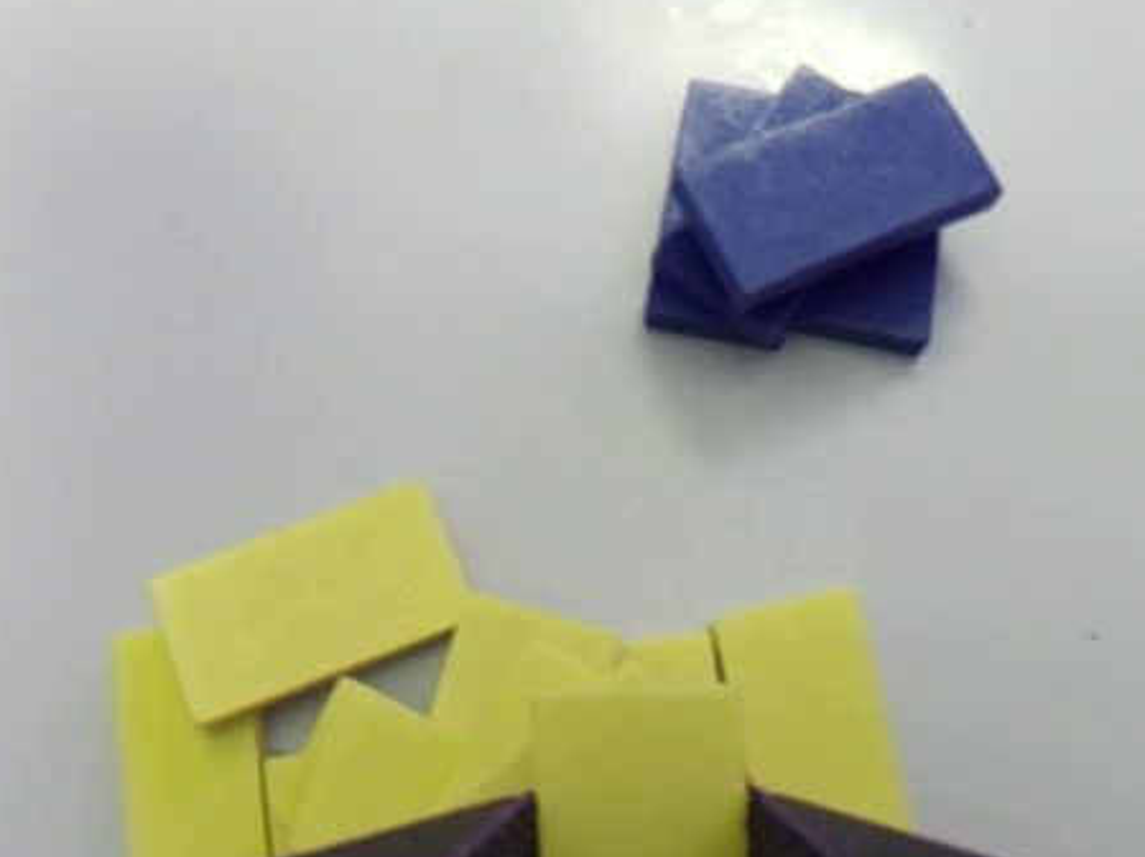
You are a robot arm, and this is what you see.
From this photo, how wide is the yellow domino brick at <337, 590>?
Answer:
2.2 centimetres
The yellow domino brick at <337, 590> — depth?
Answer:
15.6 centimetres
